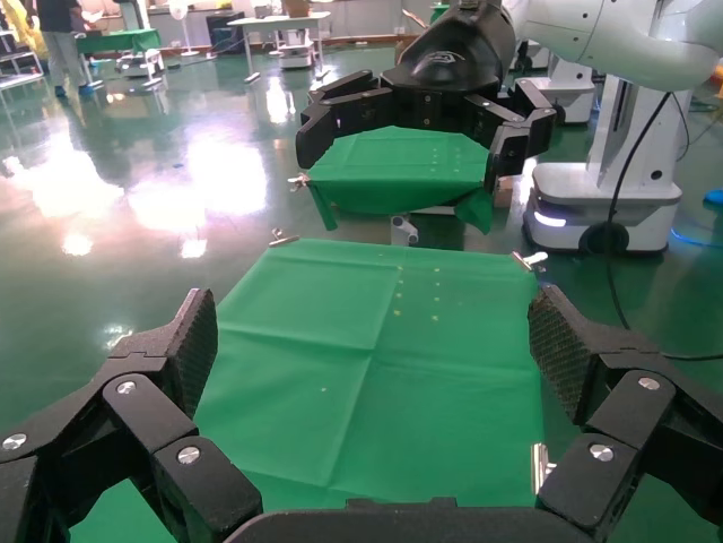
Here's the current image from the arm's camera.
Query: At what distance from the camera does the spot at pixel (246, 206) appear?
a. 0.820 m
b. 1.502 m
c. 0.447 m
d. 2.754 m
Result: d.
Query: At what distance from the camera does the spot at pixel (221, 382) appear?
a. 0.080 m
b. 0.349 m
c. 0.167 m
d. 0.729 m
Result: d.
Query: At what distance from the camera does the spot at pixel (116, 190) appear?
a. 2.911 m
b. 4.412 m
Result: a.
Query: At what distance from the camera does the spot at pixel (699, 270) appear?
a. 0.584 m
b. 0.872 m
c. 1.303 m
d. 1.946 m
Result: d.
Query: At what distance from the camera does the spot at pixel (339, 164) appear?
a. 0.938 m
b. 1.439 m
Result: b.
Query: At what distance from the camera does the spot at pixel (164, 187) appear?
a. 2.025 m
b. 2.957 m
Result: b.
